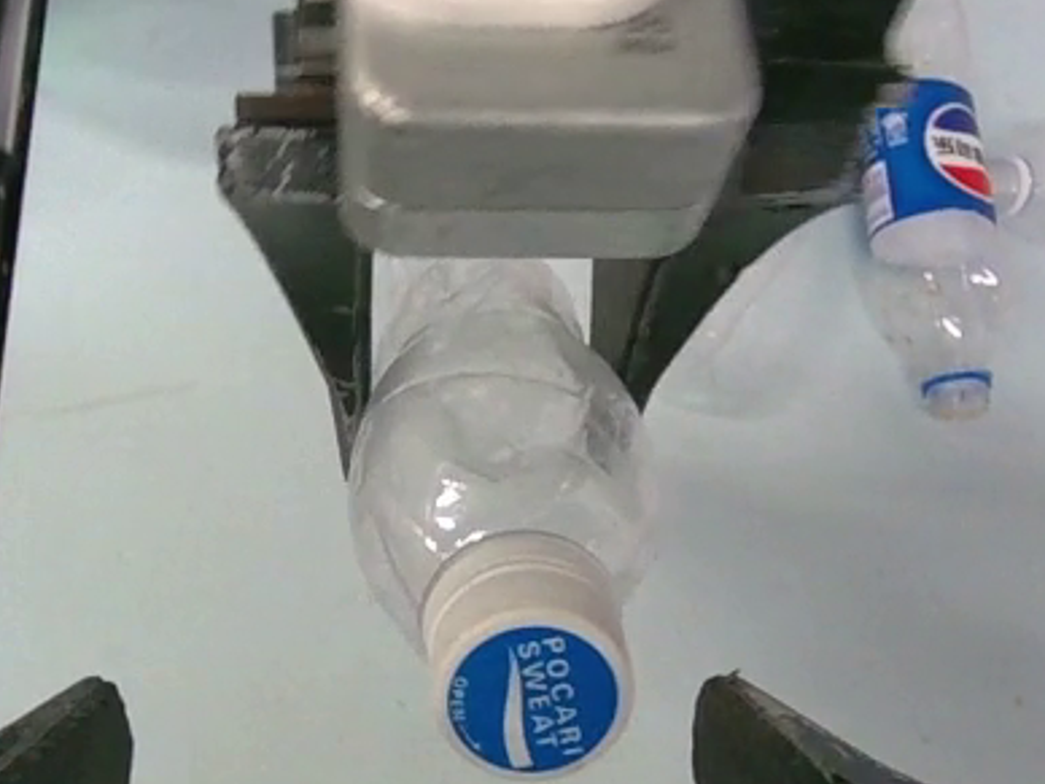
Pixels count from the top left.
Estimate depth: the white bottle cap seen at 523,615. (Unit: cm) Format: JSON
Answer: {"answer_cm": 16.8}
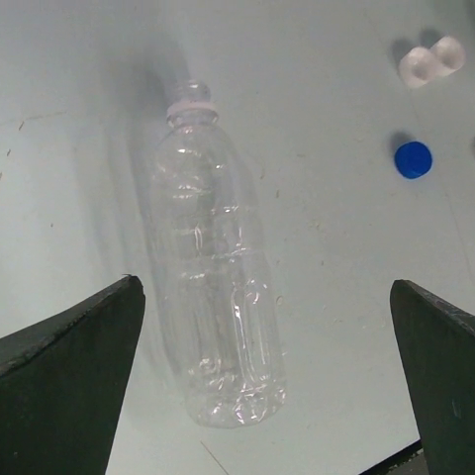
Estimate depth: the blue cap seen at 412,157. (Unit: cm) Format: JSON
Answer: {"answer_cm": 35.3}
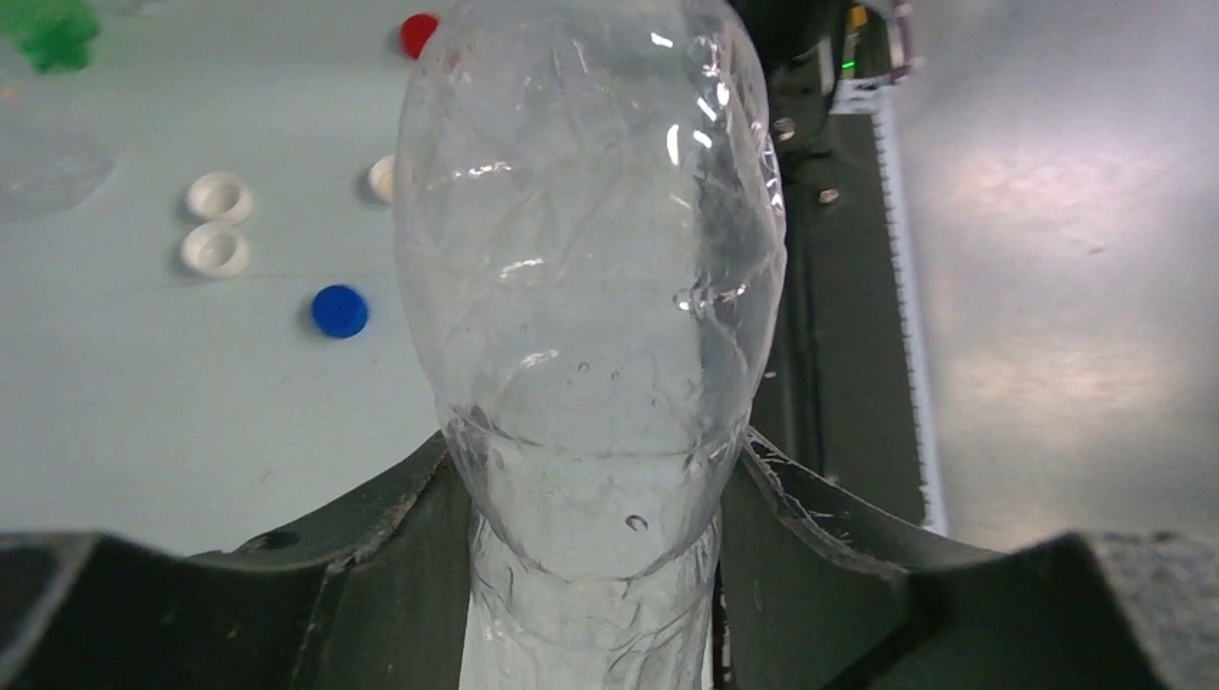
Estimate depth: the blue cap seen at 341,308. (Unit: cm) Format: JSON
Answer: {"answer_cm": 35.5}
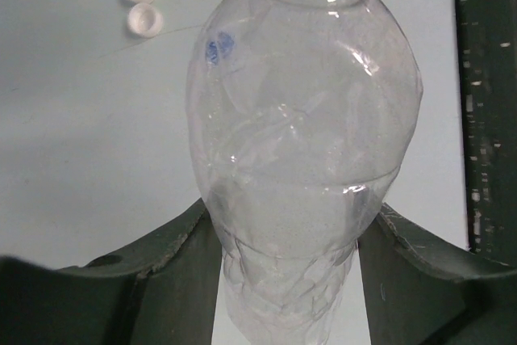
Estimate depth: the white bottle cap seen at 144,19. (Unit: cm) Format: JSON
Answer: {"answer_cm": 34.9}
